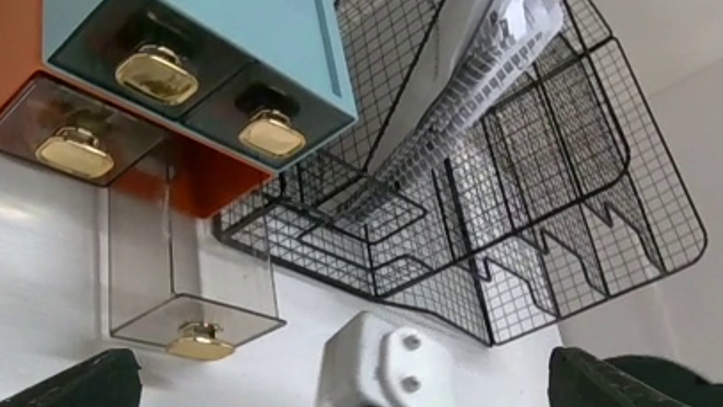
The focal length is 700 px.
Question: Where is the teal box @ (x=189, y=0) left-right relative to the gripper fingers, and how far, in m?
Answer: left: 0.077

